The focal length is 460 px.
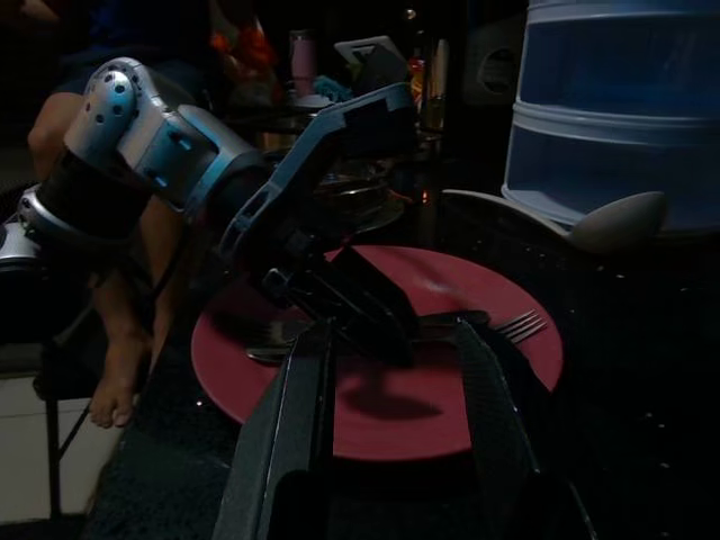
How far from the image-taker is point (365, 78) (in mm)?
1117

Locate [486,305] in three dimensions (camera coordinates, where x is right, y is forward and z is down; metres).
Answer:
(0.089, 0.317, 0.033)

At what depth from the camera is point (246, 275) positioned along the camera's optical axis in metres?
0.245

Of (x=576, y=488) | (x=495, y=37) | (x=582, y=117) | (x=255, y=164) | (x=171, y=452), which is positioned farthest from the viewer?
(x=495, y=37)

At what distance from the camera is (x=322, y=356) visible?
9.0 centimetres

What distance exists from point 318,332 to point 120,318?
0.982 metres

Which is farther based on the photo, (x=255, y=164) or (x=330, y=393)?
(x=255, y=164)

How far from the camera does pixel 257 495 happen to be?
0.062 m

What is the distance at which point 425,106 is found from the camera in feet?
2.551

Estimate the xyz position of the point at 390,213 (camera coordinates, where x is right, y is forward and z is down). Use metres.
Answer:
(0.035, 0.488, -0.048)

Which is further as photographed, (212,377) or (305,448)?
(212,377)

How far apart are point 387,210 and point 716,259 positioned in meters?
0.308

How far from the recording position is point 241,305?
0.308 metres

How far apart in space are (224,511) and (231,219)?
0.630ft

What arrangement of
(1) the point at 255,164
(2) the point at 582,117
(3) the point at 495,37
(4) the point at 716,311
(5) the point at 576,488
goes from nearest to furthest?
1. (5) the point at 576,488
2. (1) the point at 255,164
3. (4) the point at 716,311
4. (2) the point at 582,117
5. (3) the point at 495,37

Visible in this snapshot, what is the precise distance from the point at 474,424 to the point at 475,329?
0.068ft

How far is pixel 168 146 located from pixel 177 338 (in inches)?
4.82

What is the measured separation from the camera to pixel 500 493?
0.075m

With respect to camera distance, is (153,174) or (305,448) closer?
(305,448)

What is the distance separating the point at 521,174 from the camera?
0.543 metres

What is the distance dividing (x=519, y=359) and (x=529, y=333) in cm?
20.4

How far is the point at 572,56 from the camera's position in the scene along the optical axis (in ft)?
1.705

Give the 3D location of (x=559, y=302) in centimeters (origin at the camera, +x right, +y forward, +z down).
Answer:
(15.2, 34.2, 3.3)
